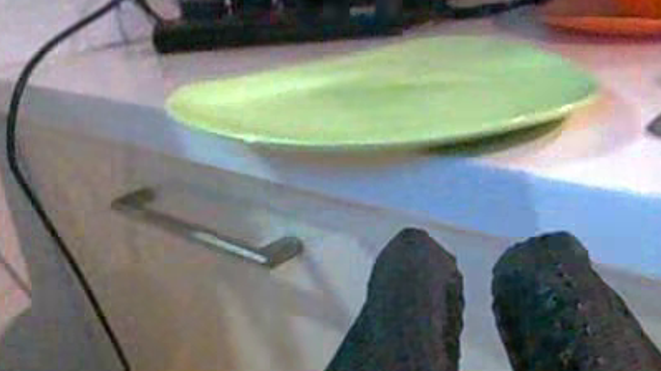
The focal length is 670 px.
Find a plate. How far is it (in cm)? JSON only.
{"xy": [446, 88], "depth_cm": 40.9}
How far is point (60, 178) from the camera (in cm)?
63.5
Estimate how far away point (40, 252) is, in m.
0.75
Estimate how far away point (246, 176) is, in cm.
42.9
